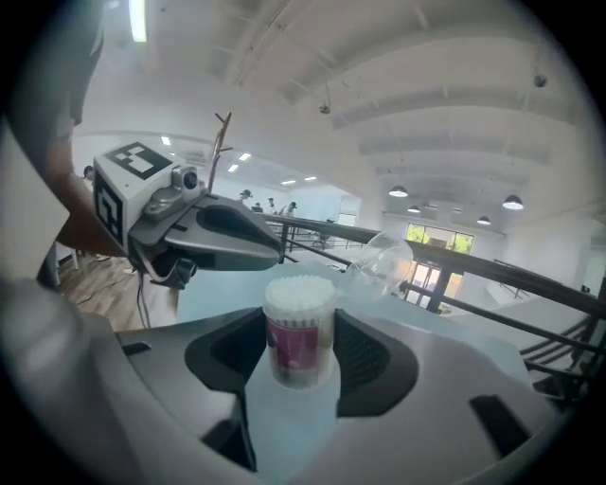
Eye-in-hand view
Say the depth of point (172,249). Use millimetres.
104 mm
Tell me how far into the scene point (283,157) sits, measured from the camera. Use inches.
128.2 in
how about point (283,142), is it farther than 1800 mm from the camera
yep
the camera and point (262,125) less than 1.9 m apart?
nope
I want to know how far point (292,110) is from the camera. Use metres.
2.747 m
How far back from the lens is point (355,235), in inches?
37.3 in
